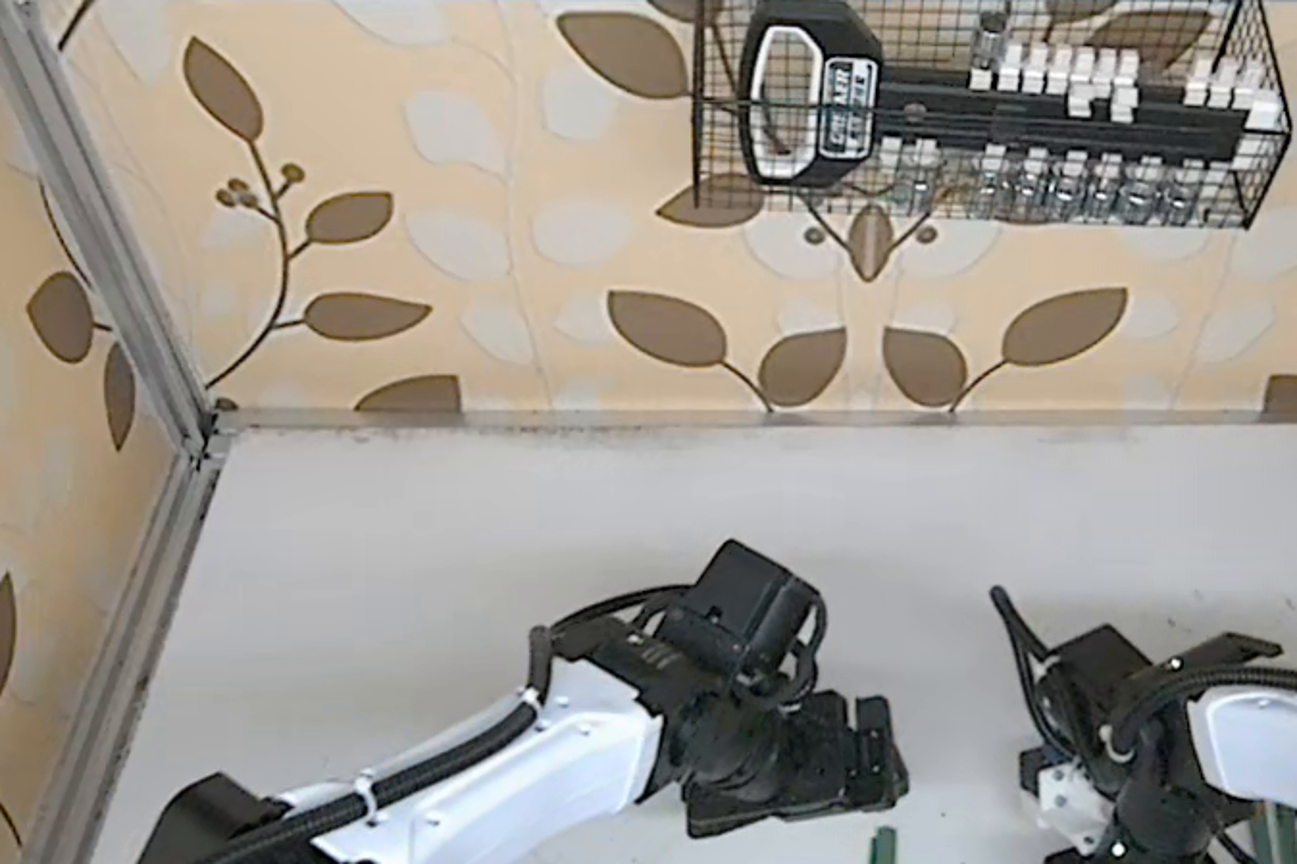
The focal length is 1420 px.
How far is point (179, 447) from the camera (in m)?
1.29
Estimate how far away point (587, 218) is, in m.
1.12
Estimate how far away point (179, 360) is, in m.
1.24
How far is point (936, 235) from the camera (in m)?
1.13
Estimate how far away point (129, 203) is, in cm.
112.4
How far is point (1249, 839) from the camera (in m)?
0.97
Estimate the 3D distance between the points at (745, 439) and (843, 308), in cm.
14.3
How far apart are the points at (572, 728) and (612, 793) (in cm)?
4.4
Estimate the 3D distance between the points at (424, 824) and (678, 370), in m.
0.78
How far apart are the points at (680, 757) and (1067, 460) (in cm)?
67.0
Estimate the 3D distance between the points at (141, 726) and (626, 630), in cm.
56.6
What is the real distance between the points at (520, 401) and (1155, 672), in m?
0.72
